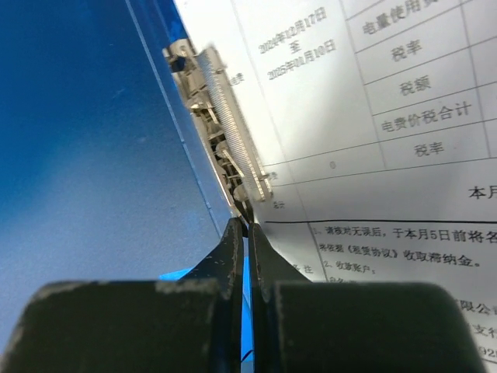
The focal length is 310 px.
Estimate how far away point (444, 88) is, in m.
0.082
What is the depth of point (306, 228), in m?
0.138
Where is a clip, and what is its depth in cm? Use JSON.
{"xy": [221, 116], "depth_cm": 13.8}
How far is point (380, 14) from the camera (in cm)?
8.5
